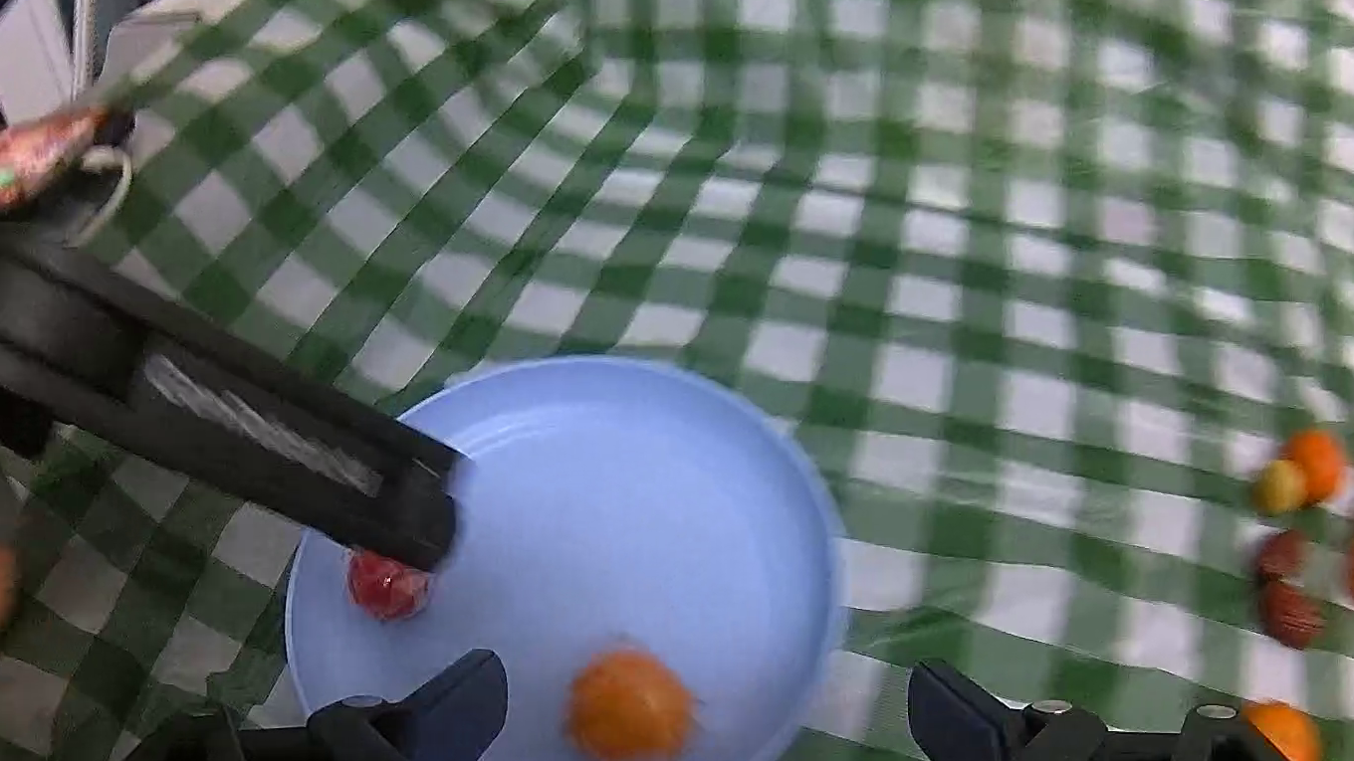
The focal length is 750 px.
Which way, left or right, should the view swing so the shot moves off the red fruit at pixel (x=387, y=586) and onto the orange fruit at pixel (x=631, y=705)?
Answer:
right
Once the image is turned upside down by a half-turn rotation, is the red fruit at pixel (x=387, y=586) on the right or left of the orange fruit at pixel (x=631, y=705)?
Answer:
right
